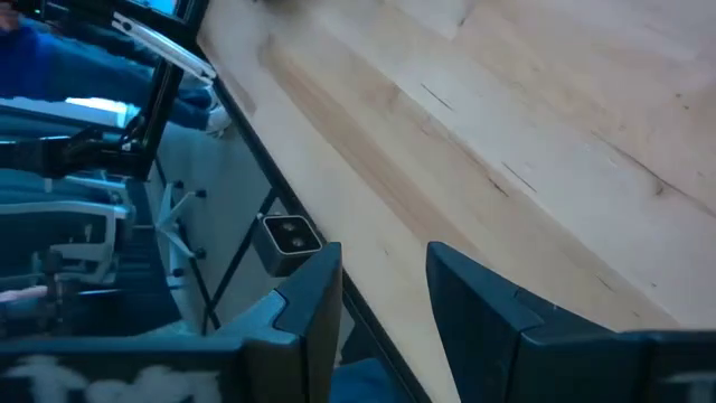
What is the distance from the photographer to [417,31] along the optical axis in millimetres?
270

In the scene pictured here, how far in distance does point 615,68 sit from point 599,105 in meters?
0.02

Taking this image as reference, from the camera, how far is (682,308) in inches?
6.30

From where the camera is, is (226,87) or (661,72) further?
(226,87)

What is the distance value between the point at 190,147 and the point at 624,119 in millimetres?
2393

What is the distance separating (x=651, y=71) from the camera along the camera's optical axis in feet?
0.57

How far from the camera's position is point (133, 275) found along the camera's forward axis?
207.7 cm

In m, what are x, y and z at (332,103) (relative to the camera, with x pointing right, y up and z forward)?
(-0.021, 0.088, 0.330)

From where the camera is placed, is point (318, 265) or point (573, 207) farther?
point (573, 207)

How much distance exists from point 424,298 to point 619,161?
0.457 feet

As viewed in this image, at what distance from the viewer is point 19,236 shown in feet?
5.37

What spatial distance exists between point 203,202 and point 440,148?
2058 millimetres

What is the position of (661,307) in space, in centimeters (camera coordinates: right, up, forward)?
(14.0, -4.8, 16.5)

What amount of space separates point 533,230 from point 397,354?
12.9 centimetres

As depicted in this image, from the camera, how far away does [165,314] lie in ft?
6.79

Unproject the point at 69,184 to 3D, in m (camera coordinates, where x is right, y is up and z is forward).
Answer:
(-1.446, 0.089, 1.824)

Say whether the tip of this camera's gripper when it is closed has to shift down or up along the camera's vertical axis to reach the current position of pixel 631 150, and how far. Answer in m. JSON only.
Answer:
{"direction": "up", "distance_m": 0.043}

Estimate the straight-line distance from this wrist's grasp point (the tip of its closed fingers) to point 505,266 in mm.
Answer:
132

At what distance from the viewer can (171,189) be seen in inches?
93.69

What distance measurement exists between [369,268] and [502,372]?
0.725 ft

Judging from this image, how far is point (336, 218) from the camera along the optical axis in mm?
315

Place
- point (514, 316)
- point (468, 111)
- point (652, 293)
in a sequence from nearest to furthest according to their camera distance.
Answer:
point (514, 316) < point (652, 293) < point (468, 111)

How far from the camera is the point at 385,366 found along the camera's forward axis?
0.872 ft

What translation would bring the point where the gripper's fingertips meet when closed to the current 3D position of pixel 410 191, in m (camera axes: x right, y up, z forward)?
(0.028, 0.026, 0.155)

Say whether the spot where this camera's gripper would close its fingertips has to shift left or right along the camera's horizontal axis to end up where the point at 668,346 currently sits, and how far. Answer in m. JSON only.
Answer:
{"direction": "right", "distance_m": 0.020}

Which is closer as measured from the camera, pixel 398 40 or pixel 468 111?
pixel 468 111

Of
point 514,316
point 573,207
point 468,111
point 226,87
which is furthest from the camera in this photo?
point 226,87
